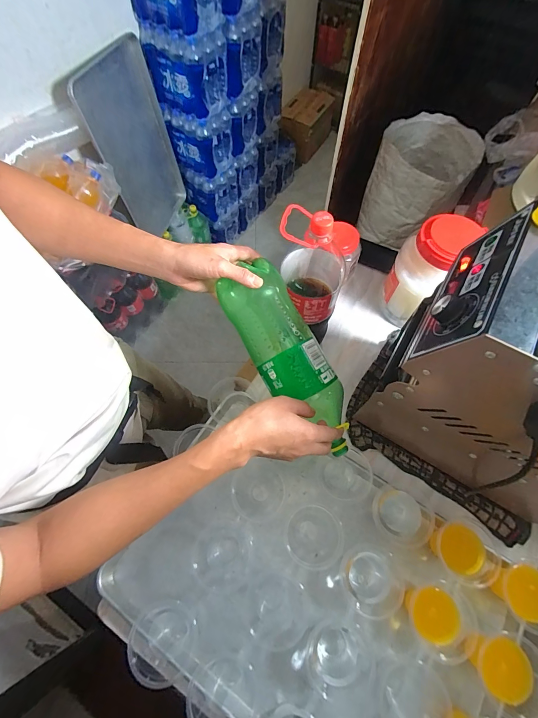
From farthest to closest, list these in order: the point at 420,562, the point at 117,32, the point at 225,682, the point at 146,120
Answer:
the point at 146,120
the point at 117,32
the point at 420,562
the point at 225,682

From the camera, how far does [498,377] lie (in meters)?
0.32

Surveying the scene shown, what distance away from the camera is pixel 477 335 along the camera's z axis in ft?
0.96

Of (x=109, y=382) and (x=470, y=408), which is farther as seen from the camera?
(x=109, y=382)

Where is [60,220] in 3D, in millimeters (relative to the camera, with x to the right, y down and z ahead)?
(-263, -175, 403)

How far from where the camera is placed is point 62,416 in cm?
35.8

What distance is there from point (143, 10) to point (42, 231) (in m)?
1.12

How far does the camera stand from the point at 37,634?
92.3cm

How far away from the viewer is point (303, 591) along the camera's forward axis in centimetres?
53.0

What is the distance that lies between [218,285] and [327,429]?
0.28 m

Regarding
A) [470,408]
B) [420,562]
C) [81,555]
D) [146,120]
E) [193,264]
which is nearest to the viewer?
[81,555]

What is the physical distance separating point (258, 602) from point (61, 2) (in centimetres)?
150.0

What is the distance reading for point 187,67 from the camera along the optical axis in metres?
1.08

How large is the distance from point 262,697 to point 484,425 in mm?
508

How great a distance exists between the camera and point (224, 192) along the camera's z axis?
1.53 metres

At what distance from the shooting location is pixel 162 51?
42.56 inches

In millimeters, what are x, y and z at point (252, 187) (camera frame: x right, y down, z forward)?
(-89, -912, 1704)

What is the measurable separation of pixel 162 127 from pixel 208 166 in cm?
22.1

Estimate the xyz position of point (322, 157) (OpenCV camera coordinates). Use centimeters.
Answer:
(33.7, -126.0, 200.2)

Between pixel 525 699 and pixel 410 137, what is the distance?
160.9 centimetres

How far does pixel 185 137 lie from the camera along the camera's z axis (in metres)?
1.30

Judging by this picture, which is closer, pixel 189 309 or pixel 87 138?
pixel 87 138

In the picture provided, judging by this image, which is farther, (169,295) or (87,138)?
(169,295)
